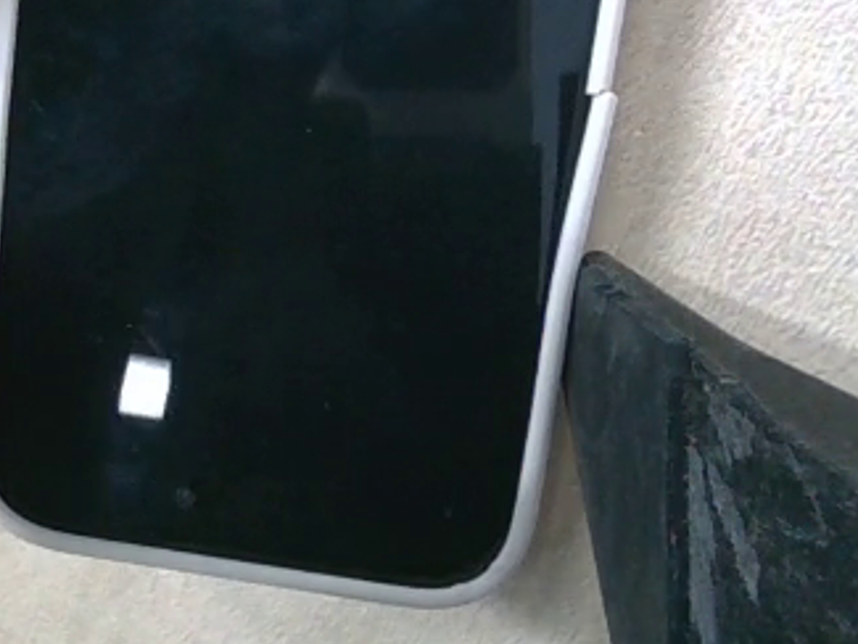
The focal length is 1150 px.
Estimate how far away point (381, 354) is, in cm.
13.9
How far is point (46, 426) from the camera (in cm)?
14.4
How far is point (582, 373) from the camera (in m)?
0.136
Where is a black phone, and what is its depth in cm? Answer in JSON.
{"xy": [312, 38], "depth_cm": 13.8}
